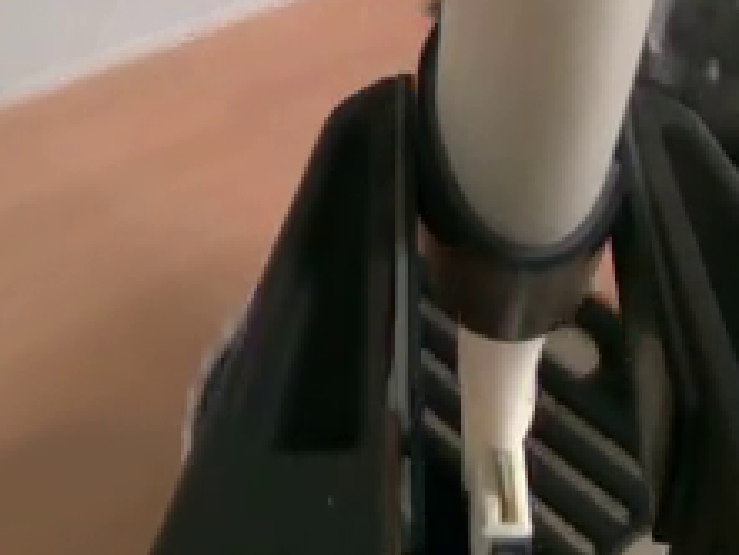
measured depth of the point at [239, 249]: 64.3 cm.
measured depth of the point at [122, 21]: 79.1 cm.
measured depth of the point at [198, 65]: 78.8 cm.
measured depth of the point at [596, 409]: 30.5 cm.
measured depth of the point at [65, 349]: 57.5 cm.
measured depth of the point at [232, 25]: 83.5 cm.
